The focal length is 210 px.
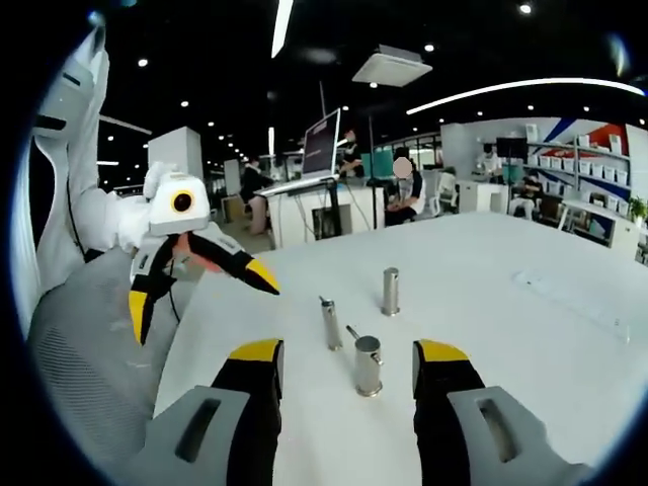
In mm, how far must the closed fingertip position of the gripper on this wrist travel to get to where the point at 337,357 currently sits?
108

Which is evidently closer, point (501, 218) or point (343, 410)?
point (343, 410)

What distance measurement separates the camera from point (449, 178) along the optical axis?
3082 mm

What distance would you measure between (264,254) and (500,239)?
67.7 cm

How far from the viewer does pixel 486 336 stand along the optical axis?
200mm

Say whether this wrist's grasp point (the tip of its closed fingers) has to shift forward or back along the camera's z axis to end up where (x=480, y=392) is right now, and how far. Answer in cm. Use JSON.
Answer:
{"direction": "back", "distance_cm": 7.4}

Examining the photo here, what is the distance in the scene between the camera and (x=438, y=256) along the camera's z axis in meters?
0.442

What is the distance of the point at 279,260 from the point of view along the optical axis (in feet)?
1.676

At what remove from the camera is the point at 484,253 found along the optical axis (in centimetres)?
42.6

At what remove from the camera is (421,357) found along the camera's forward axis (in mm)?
84

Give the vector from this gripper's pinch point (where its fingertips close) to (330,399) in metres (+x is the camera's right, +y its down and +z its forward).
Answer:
(-0.011, 0.079, 0.038)

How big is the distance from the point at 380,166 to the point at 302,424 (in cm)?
193.6

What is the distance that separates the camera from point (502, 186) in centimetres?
277.9

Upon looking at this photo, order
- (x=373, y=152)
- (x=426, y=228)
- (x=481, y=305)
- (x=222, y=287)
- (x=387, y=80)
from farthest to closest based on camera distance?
(x=387, y=80), (x=373, y=152), (x=426, y=228), (x=222, y=287), (x=481, y=305)

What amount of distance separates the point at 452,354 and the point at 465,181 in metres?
3.608

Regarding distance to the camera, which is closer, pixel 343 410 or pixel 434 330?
pixel 343 410

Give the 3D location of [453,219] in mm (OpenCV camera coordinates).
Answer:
(444, -110, 745)

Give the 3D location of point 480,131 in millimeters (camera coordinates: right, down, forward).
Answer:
(3545, -2913, 3921)

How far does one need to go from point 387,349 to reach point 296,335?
0.115 meters

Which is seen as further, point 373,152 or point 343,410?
point 373,152

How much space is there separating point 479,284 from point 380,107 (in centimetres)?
195.4

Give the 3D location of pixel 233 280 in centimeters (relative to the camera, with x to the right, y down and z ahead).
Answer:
(-22.6, 7.2, 42.0)

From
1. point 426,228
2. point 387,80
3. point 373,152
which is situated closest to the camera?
point 426,228

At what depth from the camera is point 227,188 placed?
4549 millimetres

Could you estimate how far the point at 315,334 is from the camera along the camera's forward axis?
25.5 centimetres

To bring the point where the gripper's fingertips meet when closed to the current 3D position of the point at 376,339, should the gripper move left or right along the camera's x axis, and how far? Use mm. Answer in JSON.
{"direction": "right", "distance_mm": 25}
